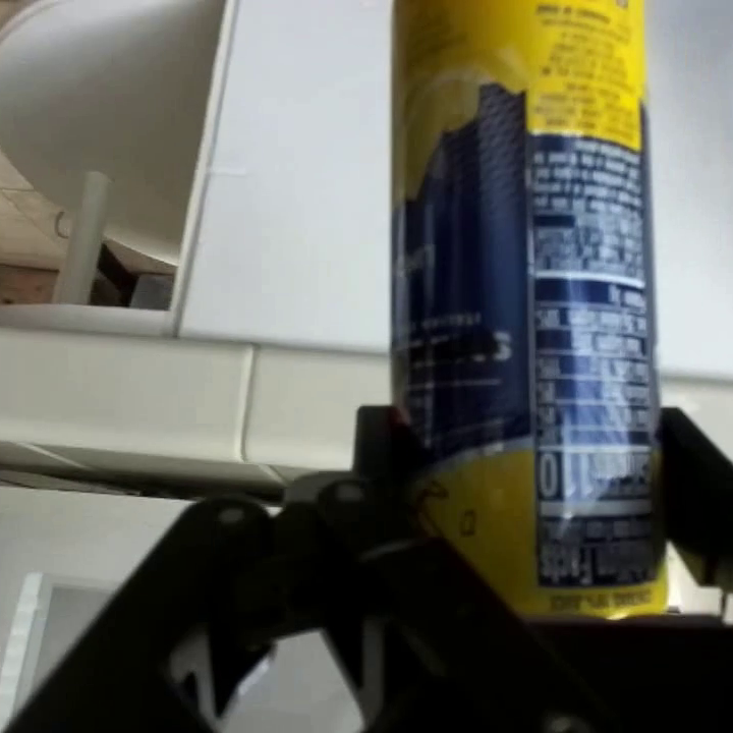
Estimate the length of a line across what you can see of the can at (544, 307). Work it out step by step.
Actual span ~ 5.1 cm
Edges: (392, 314), (654, 303)
Span in the image = sqrt((654 - 392)**2 + (314 - 303)**2) = 262 px
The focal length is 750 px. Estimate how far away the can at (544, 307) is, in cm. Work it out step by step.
Distance = focal length * actual span / span in the image = 750 * 5.1 / 262 = 14.6 cm
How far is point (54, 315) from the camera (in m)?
0.464
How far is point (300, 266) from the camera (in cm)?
44.3
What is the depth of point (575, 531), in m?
0.131
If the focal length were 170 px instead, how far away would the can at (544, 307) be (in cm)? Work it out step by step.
Distance = focal length * actual span / span in the image = 170 * 5.1 / 262 = 3.3 cm
